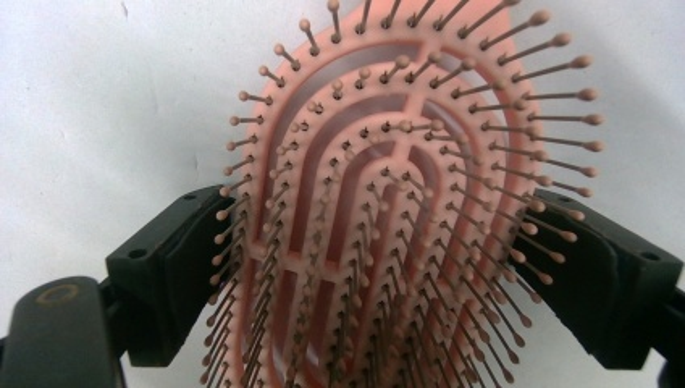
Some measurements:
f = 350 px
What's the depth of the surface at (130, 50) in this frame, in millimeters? 85 mm
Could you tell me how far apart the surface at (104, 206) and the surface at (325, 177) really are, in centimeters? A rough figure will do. 7 cm
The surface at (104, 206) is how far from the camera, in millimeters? 95 mm
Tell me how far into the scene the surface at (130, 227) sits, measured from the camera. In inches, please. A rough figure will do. 4 in
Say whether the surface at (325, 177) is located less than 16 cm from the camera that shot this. yes
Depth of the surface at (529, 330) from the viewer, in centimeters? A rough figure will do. 10 cm
